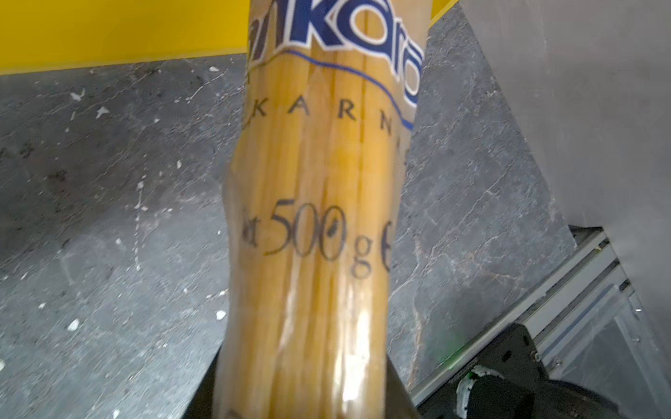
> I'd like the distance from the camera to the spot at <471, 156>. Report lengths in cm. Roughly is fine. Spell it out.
Forty-four centimetres
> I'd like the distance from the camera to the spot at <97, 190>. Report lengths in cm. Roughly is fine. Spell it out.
Twenty-five centimetres
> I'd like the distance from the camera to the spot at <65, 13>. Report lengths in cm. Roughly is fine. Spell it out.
Twenty-five centimetres
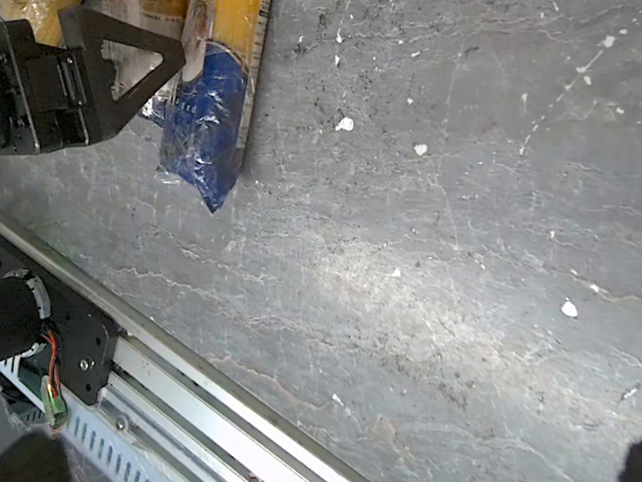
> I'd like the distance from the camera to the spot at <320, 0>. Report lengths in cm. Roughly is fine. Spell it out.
Thirty-five centimetres
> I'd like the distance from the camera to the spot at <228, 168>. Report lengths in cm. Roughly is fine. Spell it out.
Thirty-seven centimetres
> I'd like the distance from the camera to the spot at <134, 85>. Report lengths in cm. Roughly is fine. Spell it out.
Thirty-three centimetres
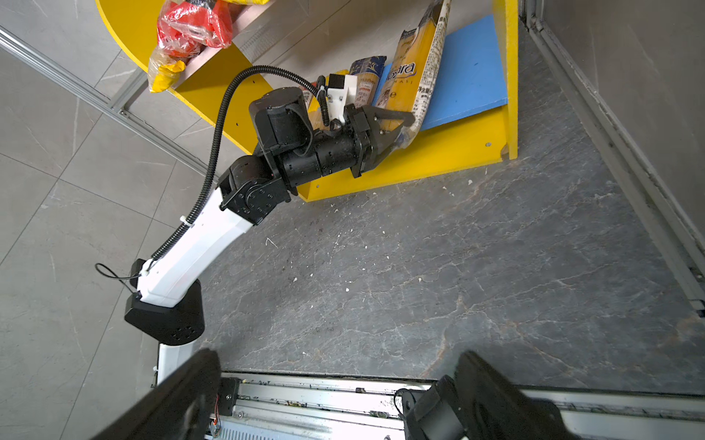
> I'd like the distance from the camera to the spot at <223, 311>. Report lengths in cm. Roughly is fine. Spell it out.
Seventy-four centimetres
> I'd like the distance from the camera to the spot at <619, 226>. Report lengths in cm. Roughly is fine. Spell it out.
Thirty-five centimetres
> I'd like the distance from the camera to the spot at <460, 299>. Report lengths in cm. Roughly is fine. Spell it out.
Forty-one centimetres
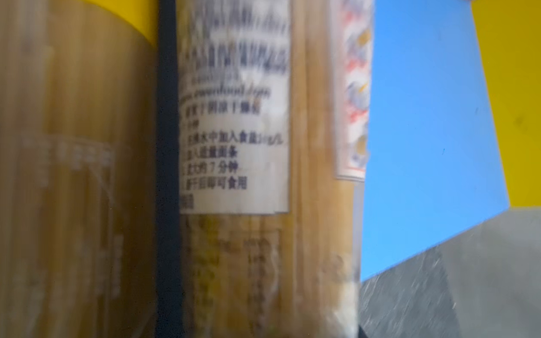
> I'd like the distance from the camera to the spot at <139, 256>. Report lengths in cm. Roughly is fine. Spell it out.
Eight centimetres
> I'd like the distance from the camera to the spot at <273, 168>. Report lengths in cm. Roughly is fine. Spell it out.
Six centimetres
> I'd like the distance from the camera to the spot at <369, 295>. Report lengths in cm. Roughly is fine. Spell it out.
Thirty-five centimetres
